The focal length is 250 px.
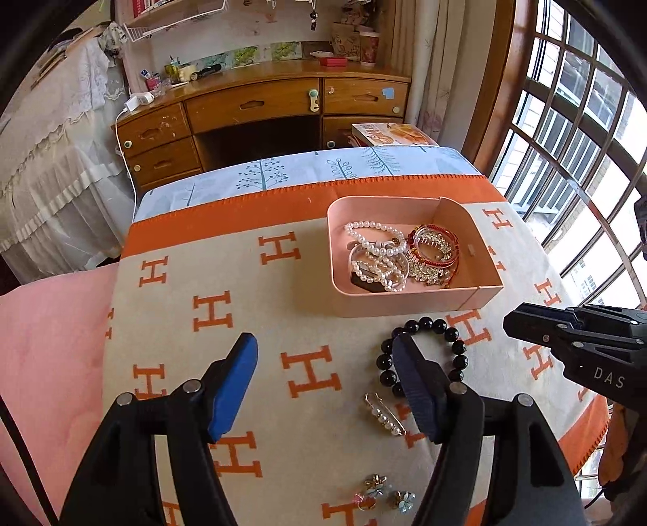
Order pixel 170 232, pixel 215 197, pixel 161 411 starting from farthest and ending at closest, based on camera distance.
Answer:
pixel 215 197 → pixel 170 232 → pixel 161 411

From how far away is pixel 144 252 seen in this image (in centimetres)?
29.5

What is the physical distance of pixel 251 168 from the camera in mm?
399

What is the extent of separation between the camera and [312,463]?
168 mm

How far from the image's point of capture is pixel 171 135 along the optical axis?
2.359 feet

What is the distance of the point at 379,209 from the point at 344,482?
0.295 metres

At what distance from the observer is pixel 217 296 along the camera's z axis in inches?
10.19

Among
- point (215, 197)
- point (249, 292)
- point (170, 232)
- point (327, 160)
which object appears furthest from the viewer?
point (327, 160)

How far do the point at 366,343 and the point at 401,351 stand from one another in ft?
0.425

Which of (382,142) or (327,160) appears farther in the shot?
(382,142)

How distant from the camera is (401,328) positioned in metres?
0.229

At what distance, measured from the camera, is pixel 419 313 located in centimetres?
24.4

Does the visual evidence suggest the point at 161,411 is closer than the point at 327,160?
Yes

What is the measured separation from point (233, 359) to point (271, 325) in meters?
0.150

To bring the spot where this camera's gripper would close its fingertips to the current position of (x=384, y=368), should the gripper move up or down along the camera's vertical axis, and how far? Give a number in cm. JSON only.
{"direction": "down", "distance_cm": 5.0}

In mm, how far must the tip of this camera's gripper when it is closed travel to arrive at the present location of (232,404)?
63

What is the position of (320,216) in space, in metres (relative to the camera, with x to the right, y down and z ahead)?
(-0.002, -0.077, 0.324)

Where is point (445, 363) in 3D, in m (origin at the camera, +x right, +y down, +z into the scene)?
(0.123, 0.088, 0.215)

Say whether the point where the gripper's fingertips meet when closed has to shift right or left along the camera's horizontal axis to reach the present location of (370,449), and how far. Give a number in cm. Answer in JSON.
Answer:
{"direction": "right", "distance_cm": 4.2}

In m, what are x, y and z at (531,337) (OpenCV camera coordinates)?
(0.140, 0.042, 0.118)

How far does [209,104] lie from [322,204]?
0.734 metres

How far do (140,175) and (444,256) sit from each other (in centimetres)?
115.8

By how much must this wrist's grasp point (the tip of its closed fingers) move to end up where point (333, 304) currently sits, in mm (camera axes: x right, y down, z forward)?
(11, -5, 112)

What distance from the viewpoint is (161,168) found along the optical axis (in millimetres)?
822

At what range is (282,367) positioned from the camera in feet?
0.715

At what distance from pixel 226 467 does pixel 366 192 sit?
15.04 inches

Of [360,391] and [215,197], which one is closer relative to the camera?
[360,391]
